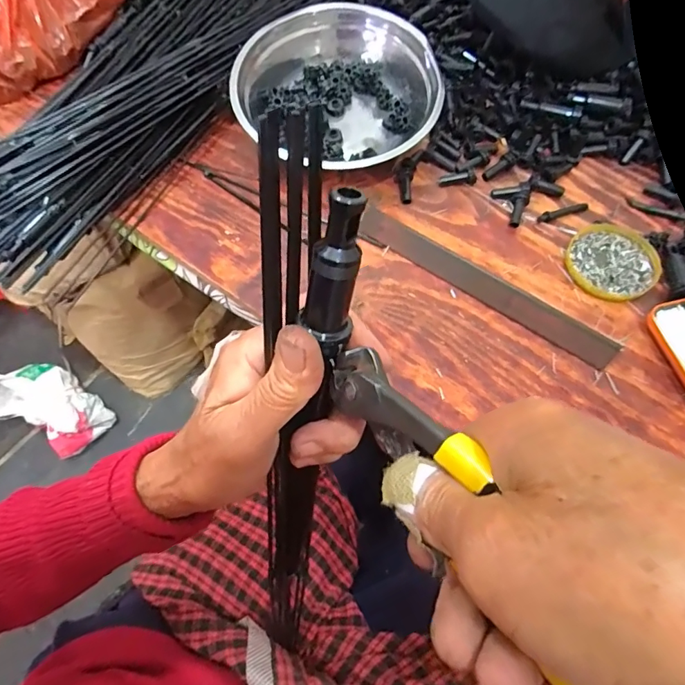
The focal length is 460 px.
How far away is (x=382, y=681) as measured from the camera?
0.417 metres

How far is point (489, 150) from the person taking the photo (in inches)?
20.94

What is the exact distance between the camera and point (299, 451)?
222mm

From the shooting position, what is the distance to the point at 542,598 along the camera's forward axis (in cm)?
9.6

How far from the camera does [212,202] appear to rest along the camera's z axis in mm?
508

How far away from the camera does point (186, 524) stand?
0.254m

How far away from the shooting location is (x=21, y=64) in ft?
1.854

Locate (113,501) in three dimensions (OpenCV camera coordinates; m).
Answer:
(-0.115, 0.080, 0.232)

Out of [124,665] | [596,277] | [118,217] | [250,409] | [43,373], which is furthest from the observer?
[43,373]

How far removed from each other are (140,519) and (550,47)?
64.0 cm

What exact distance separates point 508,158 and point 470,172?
4.8cm

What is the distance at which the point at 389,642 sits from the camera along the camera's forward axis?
1.453 feet

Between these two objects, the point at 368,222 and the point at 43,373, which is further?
the point at 43,373

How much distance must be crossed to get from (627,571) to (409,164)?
1.590ft

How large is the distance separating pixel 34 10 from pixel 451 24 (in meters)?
0.527

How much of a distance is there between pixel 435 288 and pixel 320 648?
14.62 inches

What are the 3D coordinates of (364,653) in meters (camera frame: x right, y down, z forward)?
(0.021, 0.294, 0.437)

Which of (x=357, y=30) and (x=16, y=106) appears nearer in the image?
(x=357, y=30)

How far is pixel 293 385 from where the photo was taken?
0.632ft

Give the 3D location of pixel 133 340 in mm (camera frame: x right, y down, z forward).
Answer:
(-473, -5, 1051)

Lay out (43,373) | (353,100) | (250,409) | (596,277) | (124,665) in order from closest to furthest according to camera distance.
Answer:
(250,409) → (124,665) → (596,277) → (353,100) → (43,373)

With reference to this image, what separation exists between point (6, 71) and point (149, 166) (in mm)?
248
